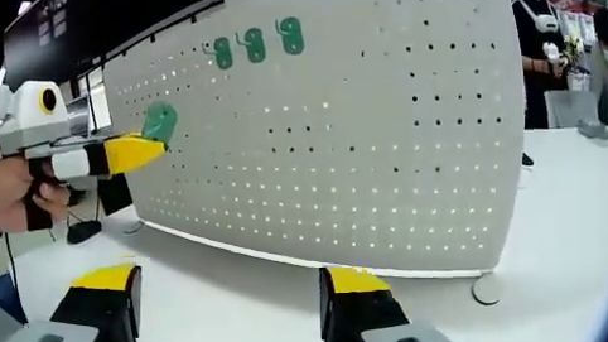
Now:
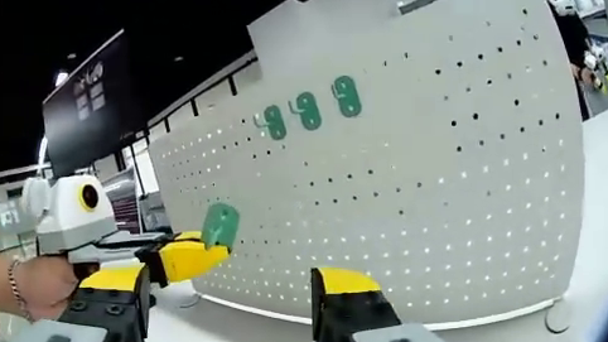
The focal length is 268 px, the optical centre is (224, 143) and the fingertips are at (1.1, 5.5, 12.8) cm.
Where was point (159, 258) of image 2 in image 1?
[103, 148]
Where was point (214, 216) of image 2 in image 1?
[155, 115]
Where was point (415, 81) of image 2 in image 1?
[359, 34]
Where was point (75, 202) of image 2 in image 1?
[35, 104]
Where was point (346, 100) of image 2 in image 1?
[290, 38]
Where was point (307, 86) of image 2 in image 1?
[256, 23]
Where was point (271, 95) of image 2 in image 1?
[222, 27]
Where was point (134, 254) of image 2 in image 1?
[82, 146]
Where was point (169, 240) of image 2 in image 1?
[113, 137]
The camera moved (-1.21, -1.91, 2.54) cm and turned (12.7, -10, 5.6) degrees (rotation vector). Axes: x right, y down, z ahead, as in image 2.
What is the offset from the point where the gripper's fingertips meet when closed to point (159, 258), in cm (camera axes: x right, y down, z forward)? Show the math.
In image 1: (103, 148)
Lens distortion: too large to triangulate
Estimated depth ≈ 17.6 cm
Right of the camera ≈ -4.7 cm
Down from the camera ≈ 8.2 cm
Offset = (right, down, depth) - fingertips = (-4.7, 8.2, 17.6) - (1.1, 5.5, 12.8) = (-5.8, 2.7, 4.8) cm
If I closed now, would that point be between the fingertips? no
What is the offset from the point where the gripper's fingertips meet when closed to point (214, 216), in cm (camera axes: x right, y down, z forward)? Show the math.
In image 1: (155, 115)
Lens distortion: too large to triangulate
Estimated depth ≈ 19.2 cm
Right of the camera ≈ -0.7 cm
Down from the camera ≈ 5.4 cm
Offset = (right, down, depth) - fingertips = (-0.7, 5.4, 19.2) - (1.1, 5.5, 12.8) = (-1.8, -0.1, 6.4) cm
If I closed now, would that point be between the fingertips? no
